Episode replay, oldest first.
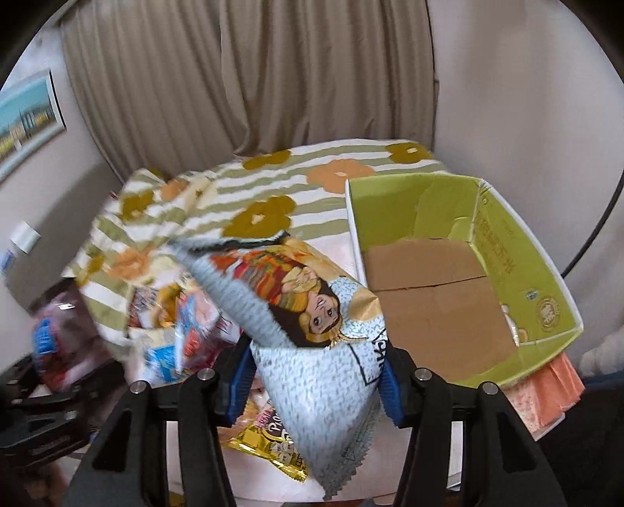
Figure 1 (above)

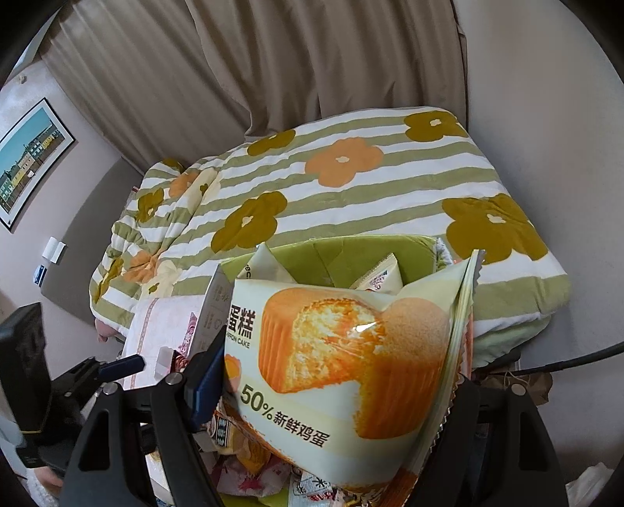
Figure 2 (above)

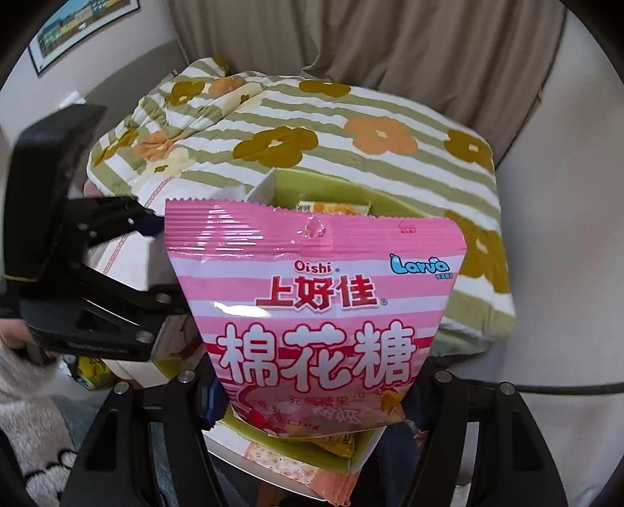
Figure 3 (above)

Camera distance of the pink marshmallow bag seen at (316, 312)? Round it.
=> I'd estimate 7 centimetres.
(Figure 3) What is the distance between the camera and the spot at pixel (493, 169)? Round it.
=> About 71 centimetres.
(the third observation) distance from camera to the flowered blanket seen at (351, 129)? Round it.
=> It's roughly 80 centimetres from the lens.
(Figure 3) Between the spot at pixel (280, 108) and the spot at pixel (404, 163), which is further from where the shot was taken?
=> The spot at pixel (280, 108), by depth.
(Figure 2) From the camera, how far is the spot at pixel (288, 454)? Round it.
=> Looks like 6 centimetres.
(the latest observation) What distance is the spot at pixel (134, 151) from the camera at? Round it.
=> The spot at pixel (134, 151) sits about 74 centimetres away.
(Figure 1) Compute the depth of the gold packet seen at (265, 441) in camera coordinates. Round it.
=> Roughly 19 centimetres.
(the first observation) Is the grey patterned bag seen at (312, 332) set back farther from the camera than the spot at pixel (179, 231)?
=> No.
